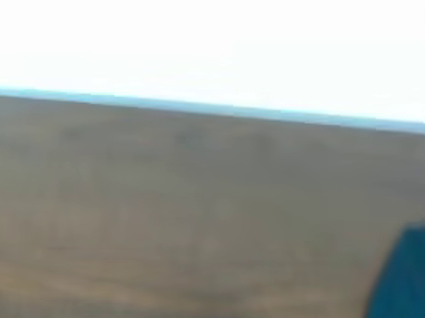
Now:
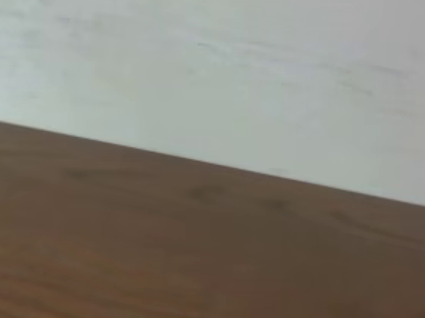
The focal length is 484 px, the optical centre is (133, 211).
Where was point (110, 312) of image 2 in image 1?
[111, 269]
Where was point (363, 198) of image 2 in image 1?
[343, 124]
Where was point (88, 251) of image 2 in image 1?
[87, 213]
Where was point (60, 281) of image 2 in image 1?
[64, 245]
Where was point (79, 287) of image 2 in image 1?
[82, 248]
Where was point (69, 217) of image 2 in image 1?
[66, 181]
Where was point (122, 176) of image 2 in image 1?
[111, 131]
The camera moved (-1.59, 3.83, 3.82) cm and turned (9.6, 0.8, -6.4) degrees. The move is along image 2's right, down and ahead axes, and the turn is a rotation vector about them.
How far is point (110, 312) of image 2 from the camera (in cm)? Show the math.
In image 1: (111, 269)
Lens distortion: small
Without the rotation = (111, 269) rotated by (-9.6, -0.8, 6.4) degrees = (92, 350)
Disparity in y = 350 - 312 = 38 px
Pixels from centre = 350 - 211 = 139 px
Depth = (focal length * move down - pixels from centre * move ahead) / disparity = (484 * 3.83 - 139 * 3.82) / 38 = (1853.72 - 530.98) / 38 = 1322.74 / 38 = 34.8 cm
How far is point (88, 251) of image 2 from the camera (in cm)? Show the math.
In image 1: (87, 213)
Lens distortion: small
Without the rotation = (87, 213) rotated by (-9.6, -0.8, 6.4) degrees = (75, 289)
Disparity in y = 289 - 251 = 38 px
Pixels from centre = 289 - 211 = 78 px
Depth = (focal length * move down - pixels from centre * move ahead) / disparity = (484 * 3.83 - 78 * 3.82) / 38 = (1853.72 - 297.96) / 38 = 1555.76 / 38 = 40.9 cm
